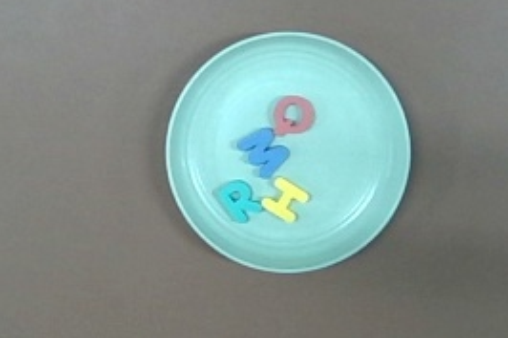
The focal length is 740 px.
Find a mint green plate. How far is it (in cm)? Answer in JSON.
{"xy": [348, 159], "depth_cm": 62.5}
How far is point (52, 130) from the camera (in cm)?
63.9
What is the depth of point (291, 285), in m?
0.643
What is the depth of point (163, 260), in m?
0.646
